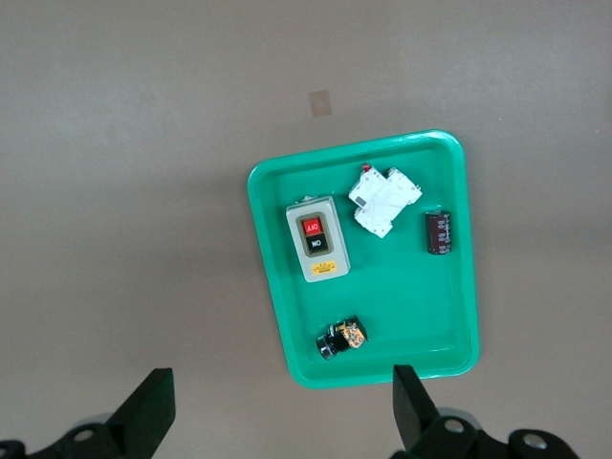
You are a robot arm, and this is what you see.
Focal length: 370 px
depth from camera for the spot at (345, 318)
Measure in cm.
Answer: 52.6
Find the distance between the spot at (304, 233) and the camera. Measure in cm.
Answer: 44.4
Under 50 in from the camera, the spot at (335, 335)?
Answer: Yes.
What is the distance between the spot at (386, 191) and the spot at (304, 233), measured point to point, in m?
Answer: 0.109
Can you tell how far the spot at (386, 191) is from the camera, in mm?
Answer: 436
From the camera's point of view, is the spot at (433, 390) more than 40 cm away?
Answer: Yes.
